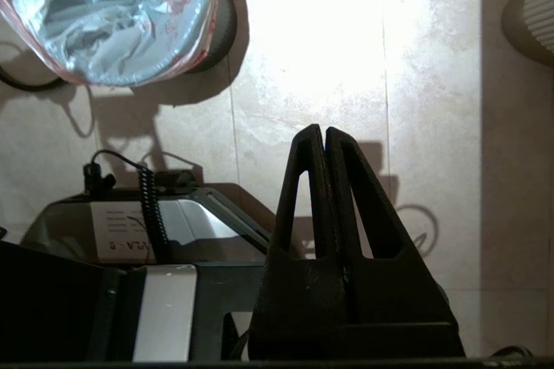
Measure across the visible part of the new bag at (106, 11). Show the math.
True size ≈ 28.8 cm
Endpoints: (1, 11), (216, 11)
Size in the image = 216 − 1 = 215 px
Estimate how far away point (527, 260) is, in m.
0.74
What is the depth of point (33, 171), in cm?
85.2
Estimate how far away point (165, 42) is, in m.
0.51
